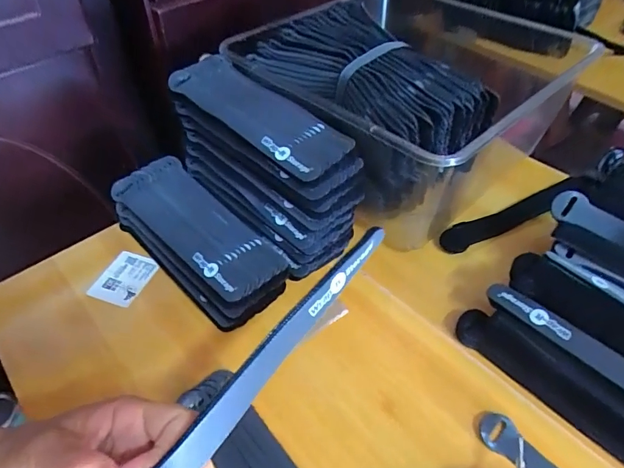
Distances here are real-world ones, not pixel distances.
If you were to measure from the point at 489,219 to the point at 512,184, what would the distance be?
7.0cm

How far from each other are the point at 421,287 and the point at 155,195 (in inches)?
11.25

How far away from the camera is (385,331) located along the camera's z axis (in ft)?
1.244

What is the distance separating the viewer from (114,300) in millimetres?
415

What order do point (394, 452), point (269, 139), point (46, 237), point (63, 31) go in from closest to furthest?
point (394, 452) → point (269, 139) → point (63, 31) → point (46, 237)

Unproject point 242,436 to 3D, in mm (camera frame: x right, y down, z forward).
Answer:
(-52, 149, 313)

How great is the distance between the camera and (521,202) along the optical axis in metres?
0.485

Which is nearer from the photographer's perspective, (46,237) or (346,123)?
(346,123)

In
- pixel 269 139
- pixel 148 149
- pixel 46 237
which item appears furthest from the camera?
pixel 148 149

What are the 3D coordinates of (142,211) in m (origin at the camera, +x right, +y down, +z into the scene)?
(-0.168, -0.023, 0.420)

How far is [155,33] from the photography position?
50.9cm

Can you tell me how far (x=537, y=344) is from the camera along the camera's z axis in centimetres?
33.2

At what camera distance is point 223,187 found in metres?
0.463

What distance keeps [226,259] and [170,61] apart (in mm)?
318

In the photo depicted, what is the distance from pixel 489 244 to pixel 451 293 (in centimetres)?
8.2

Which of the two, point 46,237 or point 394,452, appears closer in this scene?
point 394,452

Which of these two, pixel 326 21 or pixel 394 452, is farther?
pixel 326 21

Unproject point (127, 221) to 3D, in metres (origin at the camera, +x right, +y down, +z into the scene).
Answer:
(-0.199, -0.013, 0.456)

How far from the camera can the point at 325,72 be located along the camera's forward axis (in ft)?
1.394

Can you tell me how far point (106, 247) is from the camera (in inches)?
23.12

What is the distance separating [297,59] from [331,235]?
18.9 cm

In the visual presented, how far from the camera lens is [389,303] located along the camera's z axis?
0.400m

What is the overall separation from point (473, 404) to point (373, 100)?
0.269 meters
